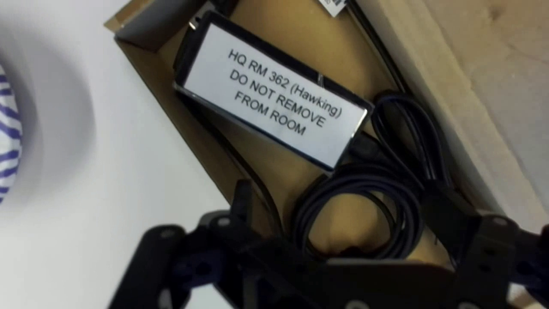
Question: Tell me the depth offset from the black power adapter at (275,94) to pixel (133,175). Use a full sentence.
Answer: The depth offset of pixel (133,175) relative to the black power adapter at (275,94) is 61 mm.

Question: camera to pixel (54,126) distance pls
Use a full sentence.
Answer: Looking through the camera, pixel (54,126) is about 221 mm away.

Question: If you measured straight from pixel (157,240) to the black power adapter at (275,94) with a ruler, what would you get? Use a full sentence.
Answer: The real-world distance between pixel (157,240) and the black power adapter at (275,94) is approximately 94 mm.

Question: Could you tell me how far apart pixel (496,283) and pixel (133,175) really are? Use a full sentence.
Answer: Pixel (496,283) and pixel (133,175) sit about 216 mm from each other.

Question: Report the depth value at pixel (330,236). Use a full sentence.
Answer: Measured from the camera, pixel (330,236) is 224 mm away.

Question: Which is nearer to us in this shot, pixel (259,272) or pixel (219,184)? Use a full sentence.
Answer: For pixel (259,272) versus pixel (219,184), closer to the camera is pixel (259,272).

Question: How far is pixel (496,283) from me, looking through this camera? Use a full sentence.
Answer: The estimated depth of pixel (496,283) from the camera is 79 mm.

